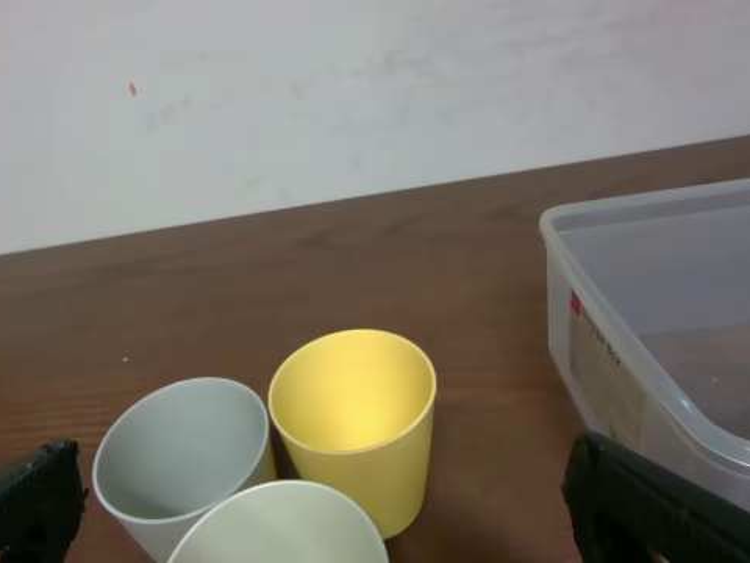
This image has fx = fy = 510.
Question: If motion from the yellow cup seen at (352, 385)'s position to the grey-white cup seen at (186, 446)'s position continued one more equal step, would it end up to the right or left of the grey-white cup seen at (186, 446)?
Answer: left

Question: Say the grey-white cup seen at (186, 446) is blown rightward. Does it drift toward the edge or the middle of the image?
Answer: the middle

